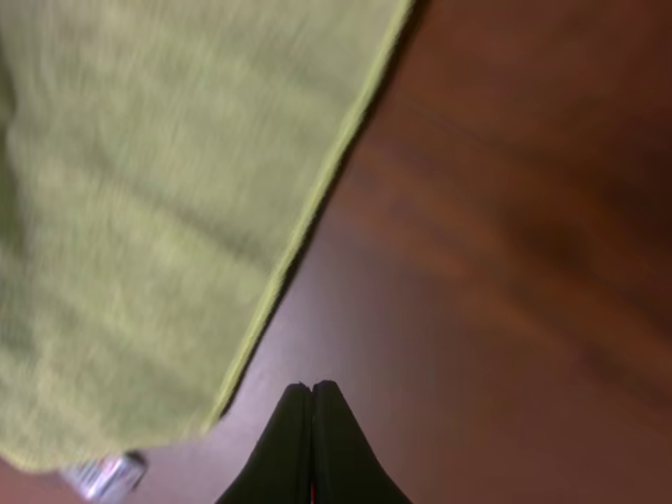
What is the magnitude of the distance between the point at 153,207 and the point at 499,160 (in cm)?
13.8

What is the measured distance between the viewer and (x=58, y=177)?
0.20 meters

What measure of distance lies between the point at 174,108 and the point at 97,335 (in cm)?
11.1

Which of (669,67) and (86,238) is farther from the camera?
(86,238)

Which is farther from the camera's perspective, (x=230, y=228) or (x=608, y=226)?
(x=230, y=228)

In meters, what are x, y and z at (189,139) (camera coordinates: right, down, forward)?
(-0.060, -0.046, 0.182)

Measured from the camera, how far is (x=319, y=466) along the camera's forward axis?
0.202 feet

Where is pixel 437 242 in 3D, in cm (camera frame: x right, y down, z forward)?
(3.6, -0.3, 16.3)

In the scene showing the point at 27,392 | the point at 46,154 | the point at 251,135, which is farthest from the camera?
the point at 27,392

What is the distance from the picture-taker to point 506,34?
15.0 centimetres

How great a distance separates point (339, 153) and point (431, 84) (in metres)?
0.04

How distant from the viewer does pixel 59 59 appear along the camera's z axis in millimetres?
192

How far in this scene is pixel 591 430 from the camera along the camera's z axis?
6.25 inches

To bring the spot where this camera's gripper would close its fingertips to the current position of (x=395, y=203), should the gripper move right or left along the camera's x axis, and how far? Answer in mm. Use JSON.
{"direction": "right", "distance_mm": 28}

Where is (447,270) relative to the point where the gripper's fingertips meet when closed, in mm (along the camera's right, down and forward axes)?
(46, -28, 69)

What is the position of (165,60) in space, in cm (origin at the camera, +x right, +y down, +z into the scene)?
(-6.9, -7.8, 18.0)

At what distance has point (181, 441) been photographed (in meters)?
0.20

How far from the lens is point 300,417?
76 mm

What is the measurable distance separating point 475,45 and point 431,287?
8.3 cm

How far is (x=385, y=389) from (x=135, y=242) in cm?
12.3

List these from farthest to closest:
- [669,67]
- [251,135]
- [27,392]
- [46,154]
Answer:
[27,392] > [46,154] > [251,135] > [669,67]

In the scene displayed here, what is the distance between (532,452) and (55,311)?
214 millimetres

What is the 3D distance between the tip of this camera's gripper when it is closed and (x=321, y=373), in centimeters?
8.7

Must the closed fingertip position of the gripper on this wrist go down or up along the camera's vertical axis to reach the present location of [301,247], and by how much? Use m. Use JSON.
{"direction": "up", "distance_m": 0.036}

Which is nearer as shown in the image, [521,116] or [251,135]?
[521,116]

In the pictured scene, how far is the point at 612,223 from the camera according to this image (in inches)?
5.89

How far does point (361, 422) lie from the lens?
17.9 cm
